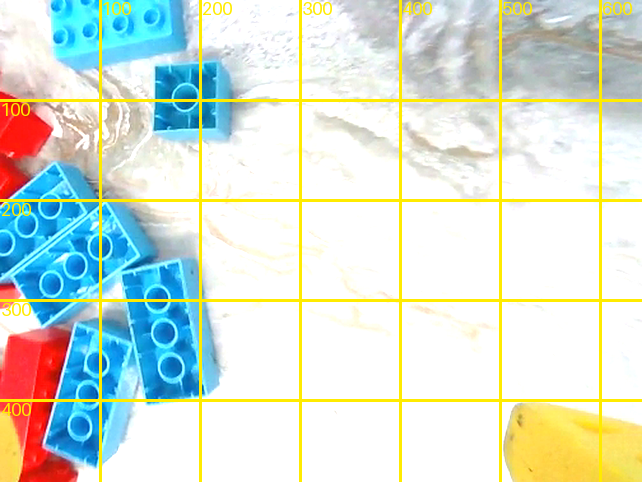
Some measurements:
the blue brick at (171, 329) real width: 3.7 centimeters
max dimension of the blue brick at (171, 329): 6.4 centimeters
